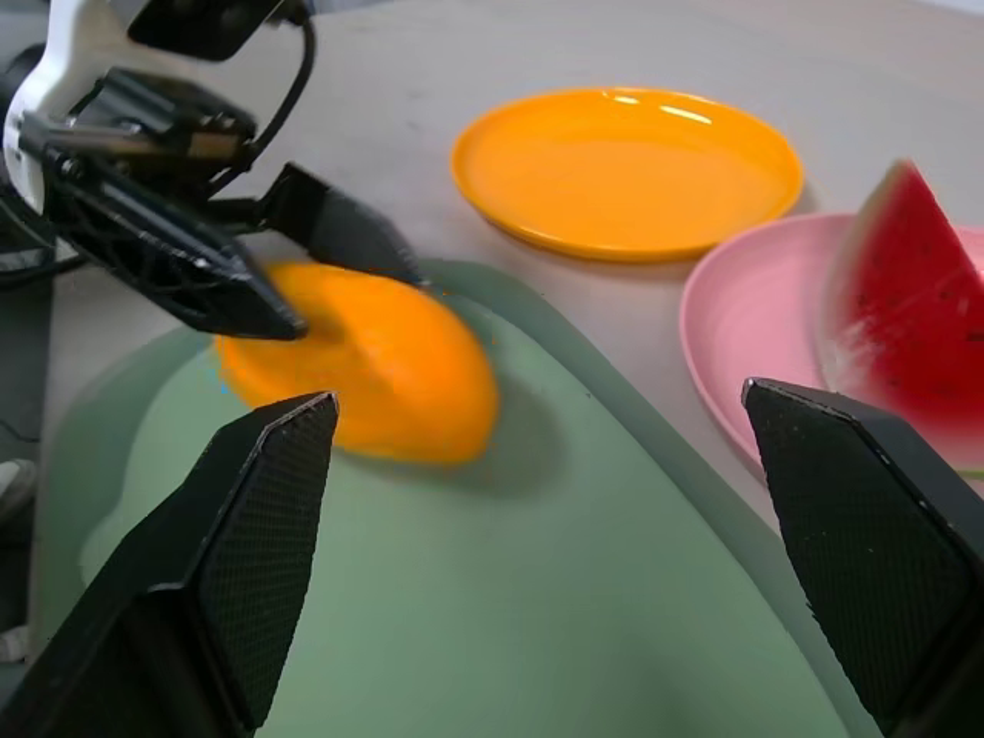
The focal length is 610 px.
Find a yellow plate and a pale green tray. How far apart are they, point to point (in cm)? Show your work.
Yellow plate: pixel (609, 176), depth ~ 35.9 cm
Pale green tray: pixel (572, 585), depth ~ 17.9 cm
Gap in the image plane ~ 18.5 cm
Depth gap = 35.9 - 17.9 = 18.0 cm
Distance = sqrt(gap in the image plane**2 + depth gap**2) = sqrt(18.5**2 + 18.0**2) = 25.8 cm
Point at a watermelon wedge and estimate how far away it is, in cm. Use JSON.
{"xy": [900, 337], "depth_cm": 21.2}
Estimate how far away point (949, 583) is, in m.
0.059
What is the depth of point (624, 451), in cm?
21.3
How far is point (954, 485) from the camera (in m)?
0.065
